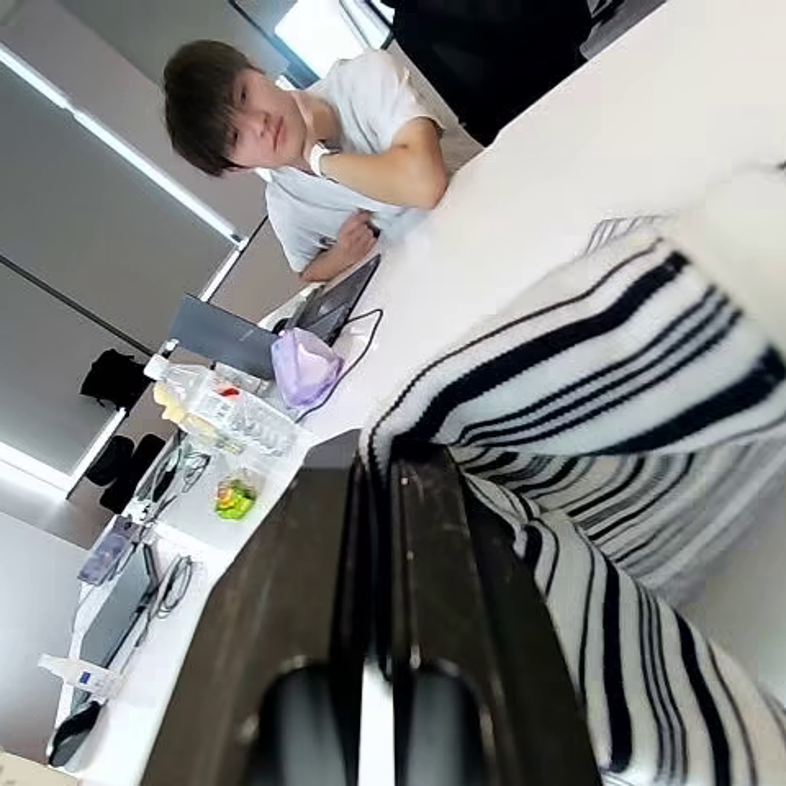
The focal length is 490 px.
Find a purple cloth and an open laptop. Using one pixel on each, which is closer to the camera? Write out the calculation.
Purple cloth: pixel (303, 364), depth ~ 74.3 cm
Open laptop: pixel (231, 336), depth ~ 89.9 cm
Comparison: 74.3 < 89.9
Closer: purple cloth
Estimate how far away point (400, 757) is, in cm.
5.7
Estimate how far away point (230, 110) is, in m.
0.85
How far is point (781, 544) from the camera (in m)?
0.19
